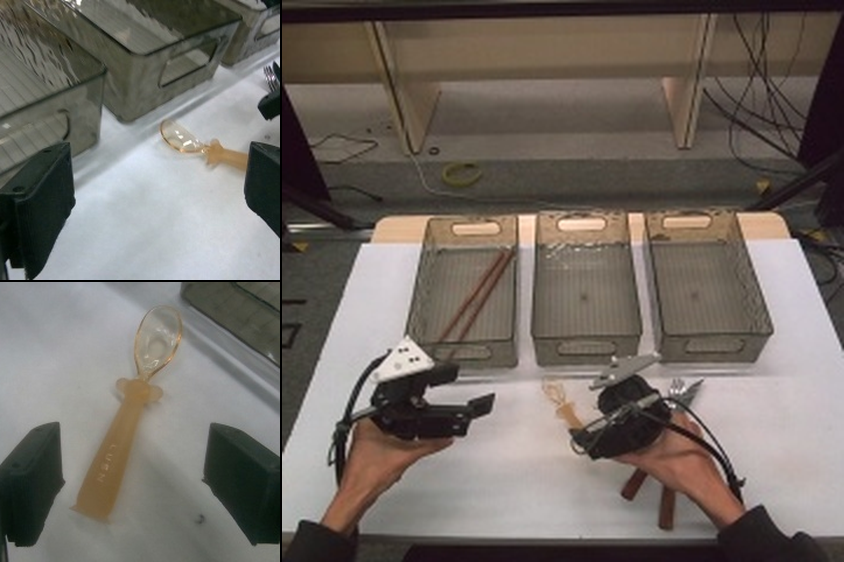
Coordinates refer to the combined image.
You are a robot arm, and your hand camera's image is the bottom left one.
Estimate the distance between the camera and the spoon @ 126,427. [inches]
Roughly 5.5 inches.

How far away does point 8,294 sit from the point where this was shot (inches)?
Roughly 7.3 inches.

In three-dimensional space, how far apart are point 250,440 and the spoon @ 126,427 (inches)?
Roughly 2.7 inches.

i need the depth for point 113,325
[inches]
Roughly 6.9 inches.

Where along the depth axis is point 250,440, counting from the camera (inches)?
Roughly 3.4 inches.

